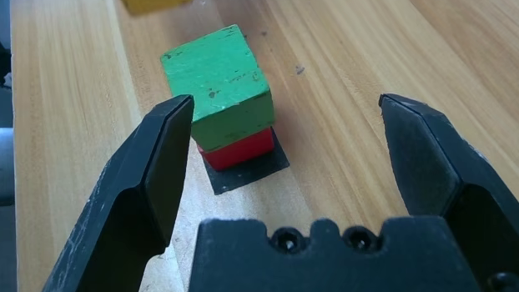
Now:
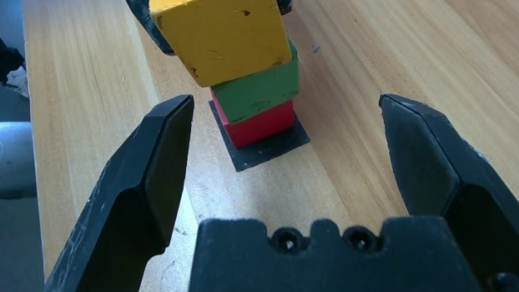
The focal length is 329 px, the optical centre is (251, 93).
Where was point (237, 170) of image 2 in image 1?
[215, 193]
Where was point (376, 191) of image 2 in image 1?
[353, 219]
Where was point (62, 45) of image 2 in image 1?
[48, 59]
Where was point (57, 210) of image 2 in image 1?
[34, 229]
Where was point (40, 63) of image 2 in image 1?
[25, 77]
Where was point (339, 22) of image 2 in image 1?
[324, 43]
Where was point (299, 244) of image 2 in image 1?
on the gripper
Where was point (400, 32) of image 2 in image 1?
[385, 56]
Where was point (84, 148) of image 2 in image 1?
[65, 165]
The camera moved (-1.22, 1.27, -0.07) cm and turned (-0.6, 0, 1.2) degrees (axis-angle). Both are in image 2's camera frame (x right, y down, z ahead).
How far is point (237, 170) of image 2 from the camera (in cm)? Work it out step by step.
Same point in image 1: (215, 193)
Lens distortion: small
With the camera's turn undone = (215, 193) rotated by (0.6, 0, -1.2) degrees = (217, 190)
Shift in x = 217 − 237 = -20 px
Pixels from centre = 217 − 251 = -34 px
Depth = (focal length × move right − pixels from centre × move ahead) ÷ shift = (329 × (-1.22) − (-34) × (-0.07)) ÷ (-20) = (-401.38 − 2.38) ÷ (-20) = -403.76 ÷ (-20) = 20.2 cm
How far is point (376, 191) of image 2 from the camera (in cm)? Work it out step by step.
Same point in image 1: (353, 219)
Lens distortion: small
With the camera's turn undone = (353, 219) rotated by (0.6, 0, -1.2) degrees = (355, 213)
Shift in y = 213 − 191 = 22 px
Pixels from centre = 213 − 93 = 120 px
Depth = (focal length × move down − pixels from centre × move ahead) ÷ shift = (329 × 1.27 − 120 × (-0.07)) ÷ 22 = (417.83 − (-8.4)) ÷ 22 = 426.23 ÷ 22 = 19.4 cm
